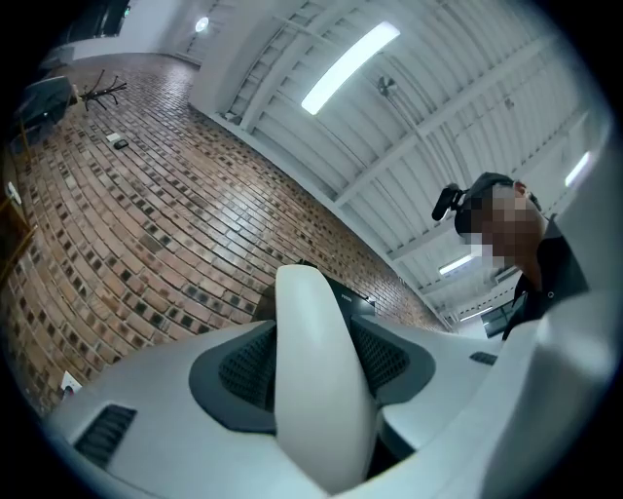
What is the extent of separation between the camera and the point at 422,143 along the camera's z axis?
121.9 centimetres

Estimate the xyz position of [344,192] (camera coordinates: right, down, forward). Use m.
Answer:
(0.405, -0.758, 1.883)

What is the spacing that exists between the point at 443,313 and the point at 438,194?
13.817 ft

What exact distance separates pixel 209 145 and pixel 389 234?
269.0 cm

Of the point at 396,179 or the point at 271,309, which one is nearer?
the point at 271,309

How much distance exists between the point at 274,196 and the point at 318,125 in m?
1.118

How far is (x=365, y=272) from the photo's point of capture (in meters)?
1.610

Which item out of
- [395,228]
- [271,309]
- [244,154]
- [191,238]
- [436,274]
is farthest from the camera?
[436,274]

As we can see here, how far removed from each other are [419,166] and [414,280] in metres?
2.590

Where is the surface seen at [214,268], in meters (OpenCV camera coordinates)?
(-0.482, 0.096, 0.633)

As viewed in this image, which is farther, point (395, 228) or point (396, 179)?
point (395, 228)

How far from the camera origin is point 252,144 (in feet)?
4.436

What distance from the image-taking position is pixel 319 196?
5.760 ft

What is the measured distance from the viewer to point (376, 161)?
158.9cm

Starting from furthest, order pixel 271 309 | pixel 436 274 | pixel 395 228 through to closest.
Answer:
pixel 436 274
pixel 395 228
pixel 271 309

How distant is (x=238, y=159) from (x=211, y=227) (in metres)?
0.793

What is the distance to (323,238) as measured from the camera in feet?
4.513

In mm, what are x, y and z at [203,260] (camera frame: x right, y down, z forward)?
(-531, 57, 613)

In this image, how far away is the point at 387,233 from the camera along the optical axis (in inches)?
92.80

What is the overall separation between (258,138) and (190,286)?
78.05 inches

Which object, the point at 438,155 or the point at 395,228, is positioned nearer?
the point at 438,155

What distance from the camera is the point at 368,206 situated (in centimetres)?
208.0

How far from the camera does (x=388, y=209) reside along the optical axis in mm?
2046
